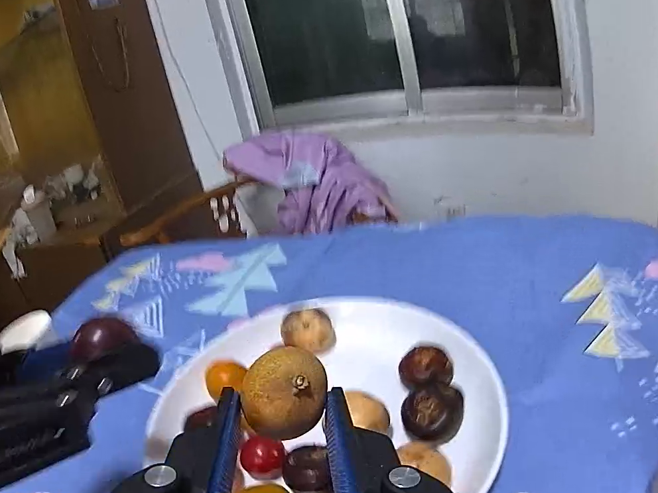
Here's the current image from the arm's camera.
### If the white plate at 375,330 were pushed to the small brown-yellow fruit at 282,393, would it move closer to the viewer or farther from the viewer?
closer

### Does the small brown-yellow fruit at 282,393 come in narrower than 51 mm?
Yes.

